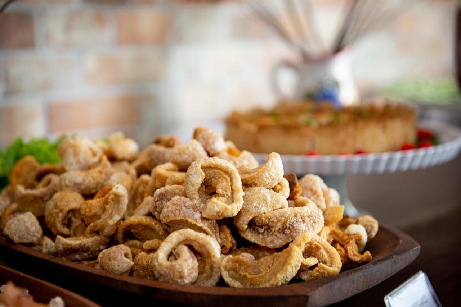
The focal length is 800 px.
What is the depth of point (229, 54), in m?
1.571
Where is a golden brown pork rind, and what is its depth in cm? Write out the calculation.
Location: (283, 225)
Edges: (241, 236), (322, 216)
Apparent size = √((322 − 241)² + (236 − 216)²) = 83 px
Real size ≈ 7.7 cm
Distance from the camera = focal length × real size ÷ apparent size = 800 × 7.7 ÷ 83 = 74.2 cm
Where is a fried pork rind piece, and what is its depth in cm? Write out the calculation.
Location: (261, 269)
Edges: (222, 273), (300, 263)
Apparent size = √((300 − 222)² + (273 − 263)²) = 79 px
Real size ≈ 7.0 cm
Distance from the camera = focal length × real size ÷ apparent size = 800 × 7.0 ÷ 79 = 70.9 cm
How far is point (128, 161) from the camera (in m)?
0.895
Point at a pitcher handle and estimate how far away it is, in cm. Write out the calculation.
Location: (276, 78)
Edges: (278, 98), (287, 60)
Apparent size = √((287 − 278)² + (98 − 60)²) = 39 px
Real size ≈ 7.4 cm
Distance from the camera = focal length × real size ÷ apparent size = 800 × 7.4 ÷ 39 = 151.8 cm
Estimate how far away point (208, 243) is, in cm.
71.4
